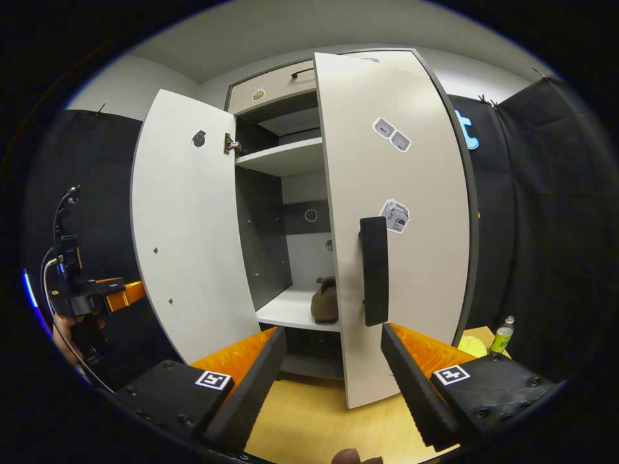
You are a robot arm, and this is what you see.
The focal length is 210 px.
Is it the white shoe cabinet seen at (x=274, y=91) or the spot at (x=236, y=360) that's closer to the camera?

spot at (x=236, y=360)

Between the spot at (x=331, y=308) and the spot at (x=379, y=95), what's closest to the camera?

spot at (x=379, y=95)

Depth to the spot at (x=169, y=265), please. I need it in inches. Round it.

11

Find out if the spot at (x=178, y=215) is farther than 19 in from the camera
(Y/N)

N

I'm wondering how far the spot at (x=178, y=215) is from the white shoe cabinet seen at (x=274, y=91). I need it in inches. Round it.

15

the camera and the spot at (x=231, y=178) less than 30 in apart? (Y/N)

Y

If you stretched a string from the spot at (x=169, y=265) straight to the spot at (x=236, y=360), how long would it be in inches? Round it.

11

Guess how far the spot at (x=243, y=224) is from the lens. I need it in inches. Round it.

20

